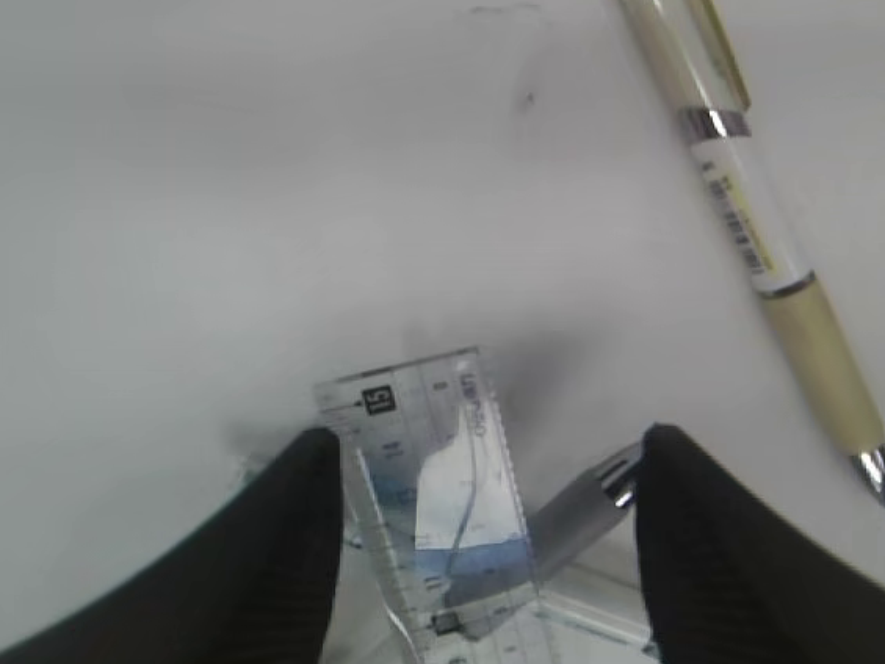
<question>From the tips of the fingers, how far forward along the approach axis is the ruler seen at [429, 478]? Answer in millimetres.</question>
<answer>9 mm</answer>
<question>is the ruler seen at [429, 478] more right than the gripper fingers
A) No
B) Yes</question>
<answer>A) No</answer>
